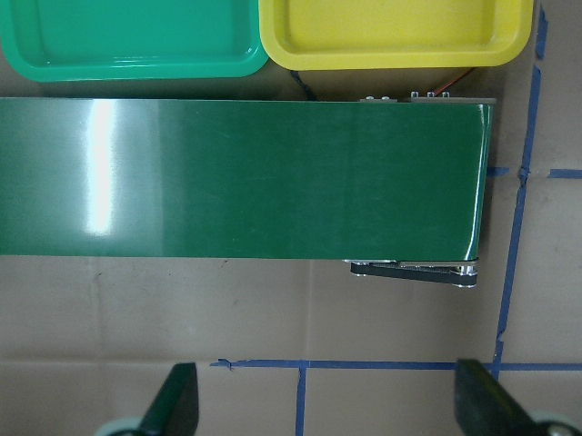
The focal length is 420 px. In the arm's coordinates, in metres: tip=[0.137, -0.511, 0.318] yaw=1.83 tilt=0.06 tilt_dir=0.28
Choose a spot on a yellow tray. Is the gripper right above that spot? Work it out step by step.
Yellow tray: at (306, 34)
Going straight down, the gripper lands at: (305, 239)
Gap right in the picture ≈ 0.005 m
Gap up in the picture ≈ 0.202 m
Picture right, in the arm's axes = (cos(yaw), sin(yaw)) = (cos(1.83), sin(1.83)) = (-0.256, 0.967)
Picture up, in the arm's axes = (-sin(yaw), cos(yaw)) = (-0.967, -0.256)
Move = gap right × picture right + gap up × picture up = 0.005 × (-0.256, 0.967) + 0.202 × (-0.967, -0.256) = (-0.197, -0.047) m
Goal = tip + move = (0.137, -0.511) + (-0.197, -0.047) = (-0.060, -0.558) m
Distance to move = √((-0.197)² + (-0.047)²) = 0.203 m
Lined up (within 0.02 m)? 0.203 ≥ 0.02, so no
